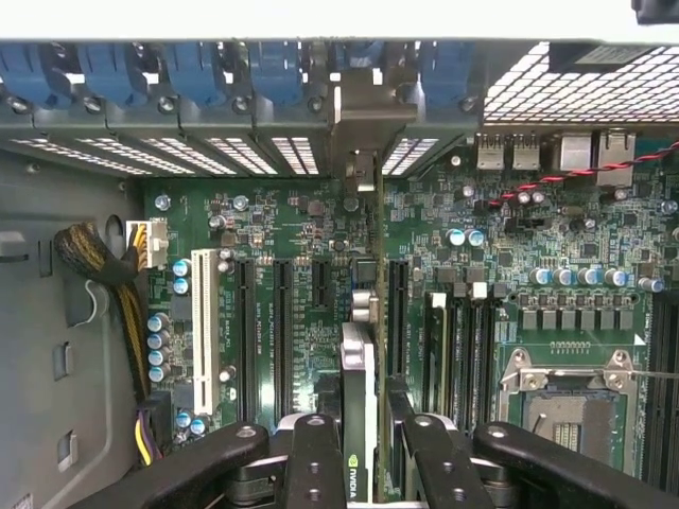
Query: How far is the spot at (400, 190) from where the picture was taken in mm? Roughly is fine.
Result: roughly 223 millimeters
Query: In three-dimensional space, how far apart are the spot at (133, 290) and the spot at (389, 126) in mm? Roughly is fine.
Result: roughly 157 millimeters
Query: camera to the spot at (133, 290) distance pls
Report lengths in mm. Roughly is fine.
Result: roughly 208 millimeters
